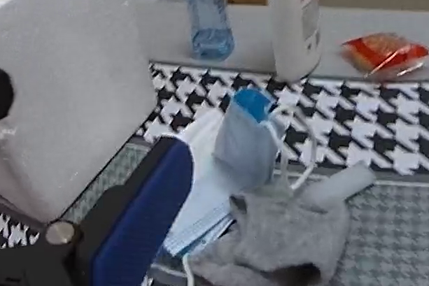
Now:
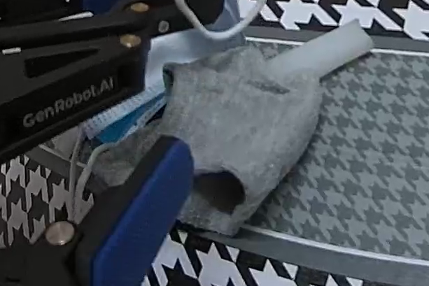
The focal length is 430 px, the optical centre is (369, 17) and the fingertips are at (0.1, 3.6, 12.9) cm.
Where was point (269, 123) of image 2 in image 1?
[325, 232]
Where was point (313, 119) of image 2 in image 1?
[346, 230]
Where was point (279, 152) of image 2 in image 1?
[336, 251]
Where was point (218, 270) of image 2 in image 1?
out of view
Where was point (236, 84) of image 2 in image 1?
[293, 208]
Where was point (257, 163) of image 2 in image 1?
[326, 259]
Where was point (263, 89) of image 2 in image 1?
[312, 210]
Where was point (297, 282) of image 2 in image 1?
out of view
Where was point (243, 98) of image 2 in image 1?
[301, 217]
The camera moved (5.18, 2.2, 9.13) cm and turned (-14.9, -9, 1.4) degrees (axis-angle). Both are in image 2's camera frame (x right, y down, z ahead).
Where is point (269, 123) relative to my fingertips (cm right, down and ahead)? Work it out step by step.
In image 1: (325, 232)
Lens distortion: noticeable, but triangulation still works here
Corrected for the turn = (325, 232) rotated by (14.9, 9, -1.4) degrees = (397, 105)
Shift in x = 397 - 269 = 128 px
Pixels from centre = 397 - 369 = 28 px
Depth = (focal length * move right - pixels from centre * move ahead) / shift = (430 * 5.18 - 28 * 9.13) / 128 = (2227.4 - 255.64) / 128 = 1971.76 / 128 = 15.4 cm
Right of the camera ≈ -3.7 cm
Down from the camera ≈ 4.0 cm
Offset = (right, down, depth) - fingertips = (-3.7, 4.0, 15.4) - (0.1, 3.6, 12.9) = (-3.8, 0.4, 2.5) cm
Is that point where the fingertips would close? no
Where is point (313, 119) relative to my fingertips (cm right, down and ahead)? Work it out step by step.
In image 1: (346, 230)
Lens distortion: noticeable, but triangulation still works here
Corrected for the turn = (346, 230) rotated by (14.9, 9, -1.4) degrees = (417, 104)
Shift in x = 417 - 313 = 104 px
Pixels from centre = 417 - 369 = 48 px
Depth = (focal length * move right - pixels from centre * move ahead) / shift = (430 * 5.18 - 48 * 9.13) / 104 = (2227.4 - 438.24) / 104 = 1789.16 / 104 = 17.2 cm
Right of the camera = (x - centre x) * depth / focal length = (313 - 369) * 17.2 / 430 = -2.2 cm
Down from the camera = (y - centre y) * depth / focal length = (119 - 17) * 17.2 / 430 = 4.1 cm
Offset = (right, down, depth) - fingertips = (-2.2, 4.1, 17.2) - (0.1, 3.6, 12.9) = (-2.3, 0.5, 4.3) cm
Is that point where the fingertips would close? no
